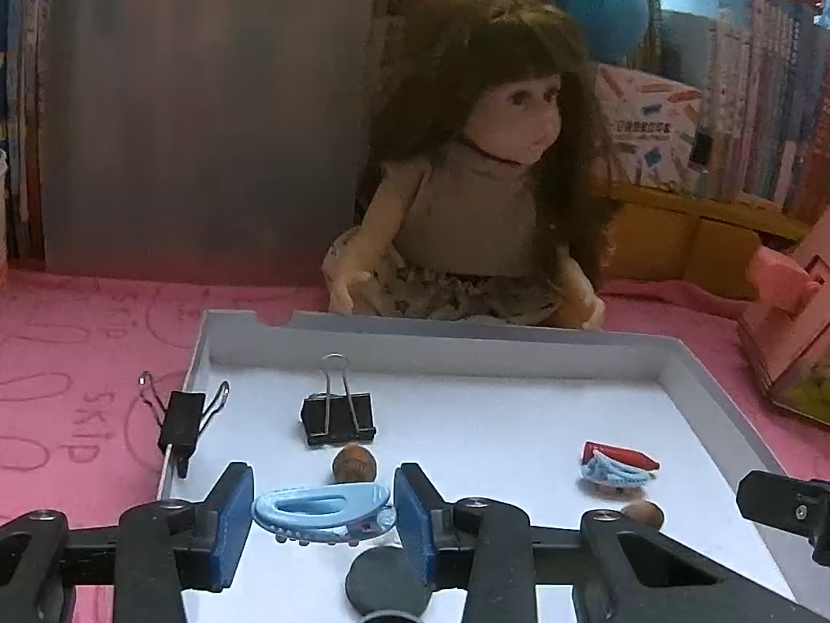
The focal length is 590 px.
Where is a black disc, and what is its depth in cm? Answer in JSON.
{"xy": [386, 582], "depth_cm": 20.8}
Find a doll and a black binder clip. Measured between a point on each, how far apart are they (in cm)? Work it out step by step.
Doll: pixel (489, 209), depth ≈ 35.8 cm
Black binder clip: pixel (339, 418), depth ≈ 28.3 cm
Difference across the image ≈ 15.3 cm
Depth difference = 35.8 - 28.3 = 7.5 cm
Distance = √(difference across the image² + depth difference²) = √(15.3² + 7.5²) = 17.0 cm
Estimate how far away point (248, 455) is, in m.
0.269
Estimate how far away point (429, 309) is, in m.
0.393
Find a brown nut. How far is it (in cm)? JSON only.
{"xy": [353, 466], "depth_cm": 25.0}
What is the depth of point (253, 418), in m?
0.291
